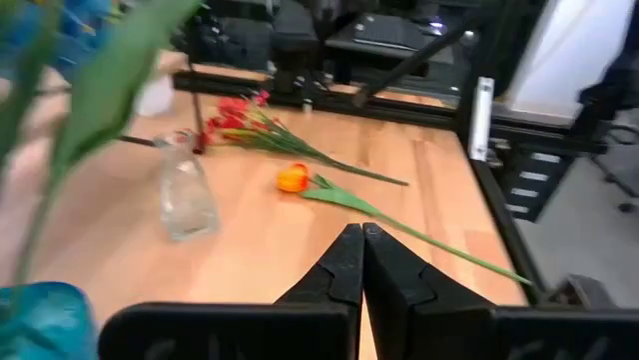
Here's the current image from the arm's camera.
> What's the grasp width for the orange bud flower located at 291,179? Answer in centimeters.
Somewhere near 4.3 centimetres.
> What is the distance between the camera and the orange bud flower located at 291,179? Answer in centimeters.
About 42.1 centimetres from the camera.
> How far does the red spray located at 235,113 lie from the point of view of this shot? Answer in centimeters.
I'd estimate 54.8 centimetres.
> What is the distance between the red spray located at 235,113 and the orange bud flower located at 291,179, measured point to point? Answer in centimeters.
Estimated: 20.1 centimetres.
